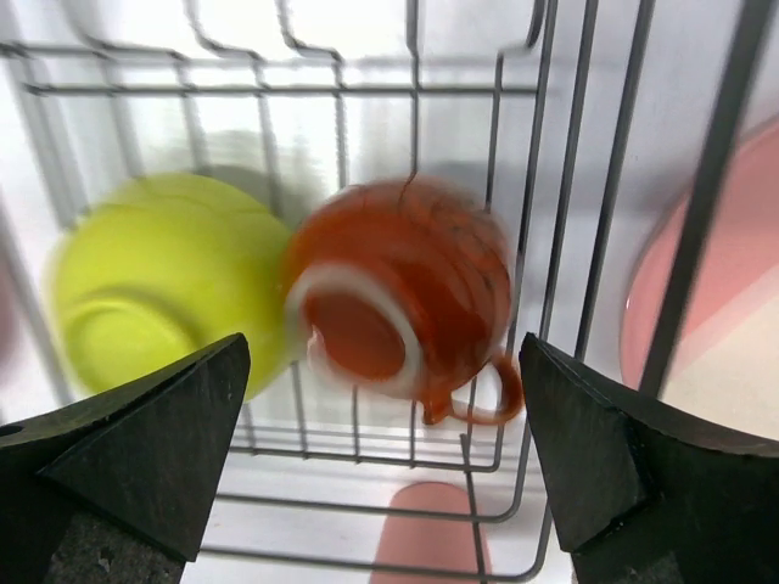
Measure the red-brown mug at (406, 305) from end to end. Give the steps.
Actual span ≈ 7.7 cm
Edge pixels: (287, 317), (511, 295)
Apparent span = sqrt((511 - 287)^2 + (317 - 295)^2) = 225 px
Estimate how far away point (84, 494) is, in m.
0.074
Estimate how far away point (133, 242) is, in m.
0.168
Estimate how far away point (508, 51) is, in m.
0.191
